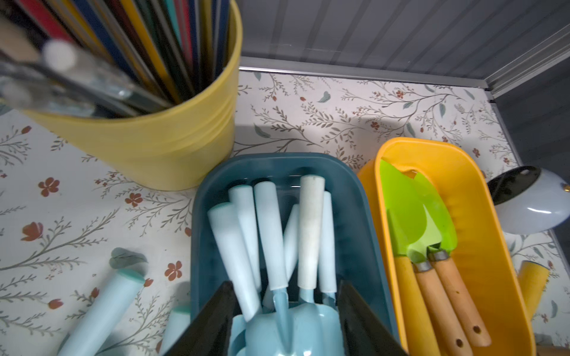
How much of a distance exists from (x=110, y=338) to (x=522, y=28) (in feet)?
2.328

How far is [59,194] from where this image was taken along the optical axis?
193 mm

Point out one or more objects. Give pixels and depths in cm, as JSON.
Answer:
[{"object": "pencil cup", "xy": [160, 148], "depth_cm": 10.0}, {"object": "small shovels", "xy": [272, 234], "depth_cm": 19.7}, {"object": "teal storage box", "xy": [199, 230], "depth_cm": 15.7}, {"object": "yellow storage box", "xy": [481, 221], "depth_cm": 24.8}]

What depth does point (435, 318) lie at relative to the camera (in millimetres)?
205

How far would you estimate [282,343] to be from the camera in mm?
165

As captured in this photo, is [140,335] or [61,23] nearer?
[61,23]

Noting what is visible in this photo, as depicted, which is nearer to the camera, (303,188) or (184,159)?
(184,159)

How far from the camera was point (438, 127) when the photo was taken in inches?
14.10

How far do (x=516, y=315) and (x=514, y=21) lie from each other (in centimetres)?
42.5

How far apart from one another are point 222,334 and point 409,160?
29.2 centimetres

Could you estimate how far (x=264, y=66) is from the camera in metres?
0.309

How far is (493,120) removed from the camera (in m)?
0.403

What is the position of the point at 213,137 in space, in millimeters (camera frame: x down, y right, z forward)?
(-24, -45, 127)

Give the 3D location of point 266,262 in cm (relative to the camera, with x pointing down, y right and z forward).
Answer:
(7.6, -1.8, 19.1)

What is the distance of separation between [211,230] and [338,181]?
0.449ft

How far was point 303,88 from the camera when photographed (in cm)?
30.4

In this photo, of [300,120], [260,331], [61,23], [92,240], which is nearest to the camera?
[61,23]

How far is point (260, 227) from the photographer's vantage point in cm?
20.2
